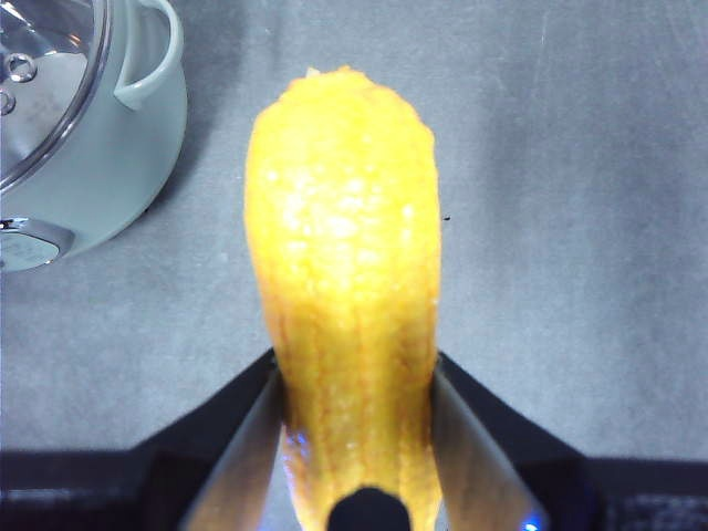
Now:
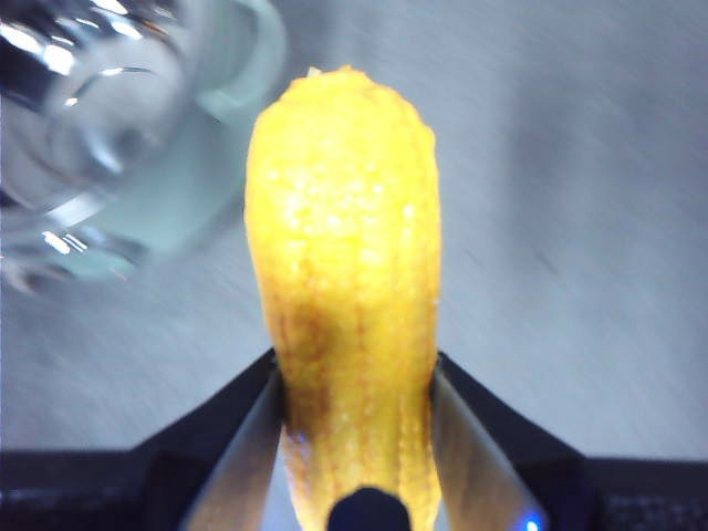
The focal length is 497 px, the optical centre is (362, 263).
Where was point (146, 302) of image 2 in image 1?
[90, 299]
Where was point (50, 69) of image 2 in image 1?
out of view
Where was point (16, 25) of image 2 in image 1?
out of view
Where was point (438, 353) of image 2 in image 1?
on the gripper
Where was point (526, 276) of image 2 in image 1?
hidden
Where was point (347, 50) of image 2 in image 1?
[257, 50]
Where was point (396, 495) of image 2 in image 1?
on the gripper
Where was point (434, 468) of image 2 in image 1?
on the gripper
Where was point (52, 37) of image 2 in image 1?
out of view
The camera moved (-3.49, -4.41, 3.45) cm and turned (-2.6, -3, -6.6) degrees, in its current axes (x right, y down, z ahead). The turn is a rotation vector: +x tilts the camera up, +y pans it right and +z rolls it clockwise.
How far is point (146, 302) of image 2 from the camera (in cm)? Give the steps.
Match in image 1: (90, 299)
Lens distortion: small
Without the rotation = (90, 299) rotated by (2.6, 3, 6.6) degrees = (122, 247)
Shift in y = 247 - 302 = -55 px
Pixels from centre = 247 - 263 = -16 px
Depth = (focal length * move down - pixels from centre * move ahead) / shift = (497 * (-4.41) - (-16) * 3.45) / (-55) = (-2191.77 - (-55.2)) / (-55) = -2136.57 / (-55) = 38.8 cm
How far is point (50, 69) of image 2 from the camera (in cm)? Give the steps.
Match in image 1: out of view, so can't triangulate
Depth by eye ~ 36.9 cm
